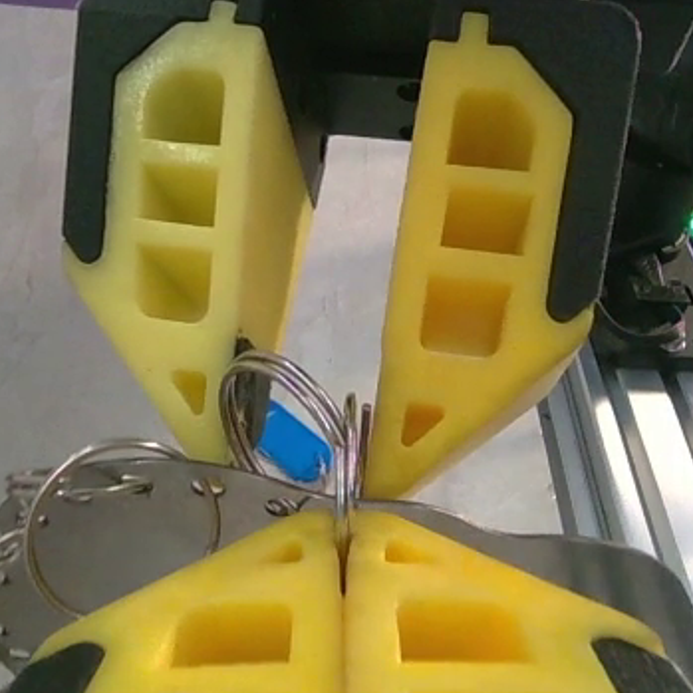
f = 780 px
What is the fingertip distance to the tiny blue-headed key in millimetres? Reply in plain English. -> The distance separating the tiny blue-headed key from the fingertips is 231 mm.
